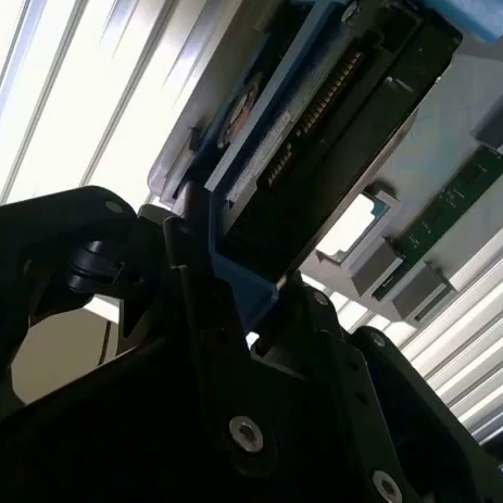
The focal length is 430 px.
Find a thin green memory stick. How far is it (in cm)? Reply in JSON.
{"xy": [460, 193], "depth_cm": 24.4}
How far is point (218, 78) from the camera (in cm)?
22.0
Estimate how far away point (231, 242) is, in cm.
12.6
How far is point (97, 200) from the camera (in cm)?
10.9
